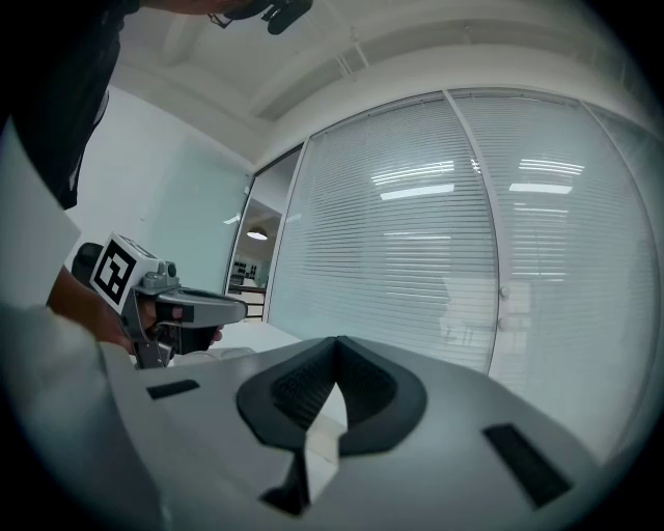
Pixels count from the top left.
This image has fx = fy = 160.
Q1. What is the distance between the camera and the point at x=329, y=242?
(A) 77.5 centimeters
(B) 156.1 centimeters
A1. (A) 77.5 centimeters

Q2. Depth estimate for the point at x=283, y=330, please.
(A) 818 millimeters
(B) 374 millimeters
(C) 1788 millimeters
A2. (A) 818 millimeters

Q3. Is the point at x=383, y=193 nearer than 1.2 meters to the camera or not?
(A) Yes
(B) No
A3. (A) Yes

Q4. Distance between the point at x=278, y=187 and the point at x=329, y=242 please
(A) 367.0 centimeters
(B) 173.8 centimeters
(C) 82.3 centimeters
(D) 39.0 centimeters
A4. (B) 173.8 centimeters

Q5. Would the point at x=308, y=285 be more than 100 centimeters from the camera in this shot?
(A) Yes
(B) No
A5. (B) No

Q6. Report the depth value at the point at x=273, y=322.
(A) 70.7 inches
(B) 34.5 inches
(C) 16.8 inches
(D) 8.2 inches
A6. (B) 34.5 inches

